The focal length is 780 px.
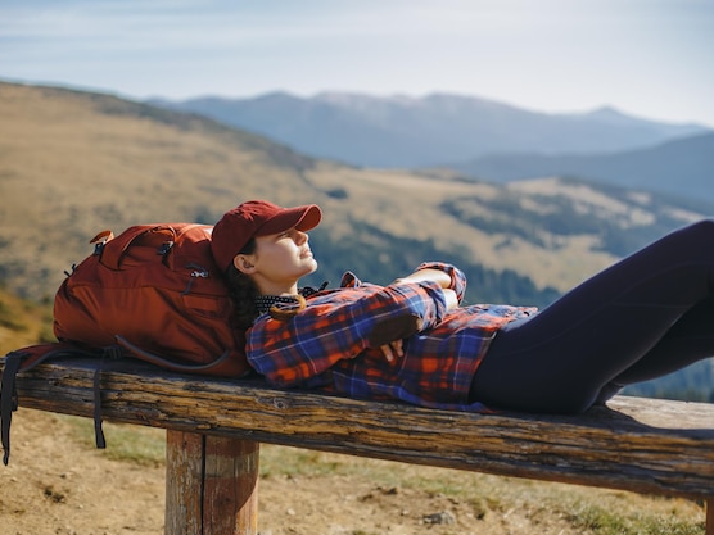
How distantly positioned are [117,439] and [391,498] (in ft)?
11.1

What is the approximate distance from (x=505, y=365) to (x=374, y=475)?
4545mm

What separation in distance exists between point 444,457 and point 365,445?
16.7 inches

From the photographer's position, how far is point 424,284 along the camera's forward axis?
4.29 metres

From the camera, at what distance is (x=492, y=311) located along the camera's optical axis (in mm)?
4560

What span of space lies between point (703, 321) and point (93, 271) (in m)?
3.36

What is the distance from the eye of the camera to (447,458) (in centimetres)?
387

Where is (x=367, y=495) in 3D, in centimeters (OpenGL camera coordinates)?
(10, -216, -736)

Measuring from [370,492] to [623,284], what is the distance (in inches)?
175

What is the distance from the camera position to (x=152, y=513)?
6.65 metres

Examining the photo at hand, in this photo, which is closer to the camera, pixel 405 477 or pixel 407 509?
pixel 407 509

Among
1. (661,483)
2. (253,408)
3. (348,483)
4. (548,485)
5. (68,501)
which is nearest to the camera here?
(661,483)

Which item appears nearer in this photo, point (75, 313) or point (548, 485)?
point (75, 313)

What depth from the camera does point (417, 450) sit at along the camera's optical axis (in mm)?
3932

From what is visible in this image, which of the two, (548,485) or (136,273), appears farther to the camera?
(548,485)

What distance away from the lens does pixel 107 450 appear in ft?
26.8

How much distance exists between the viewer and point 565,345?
383 cm

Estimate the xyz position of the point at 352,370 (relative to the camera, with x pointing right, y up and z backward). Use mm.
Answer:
(-25, -557, -4219)

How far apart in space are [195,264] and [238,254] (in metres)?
0.24

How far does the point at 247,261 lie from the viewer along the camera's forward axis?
174 inches

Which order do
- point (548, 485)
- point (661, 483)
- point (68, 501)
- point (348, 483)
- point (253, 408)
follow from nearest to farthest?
point (661, 483), point (253, 408), point (68, 501), point (348, 483), point (548, 485)

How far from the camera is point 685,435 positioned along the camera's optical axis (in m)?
3.50

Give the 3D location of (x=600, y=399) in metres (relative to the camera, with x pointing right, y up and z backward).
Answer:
(1.31, -0.71, -4.20)
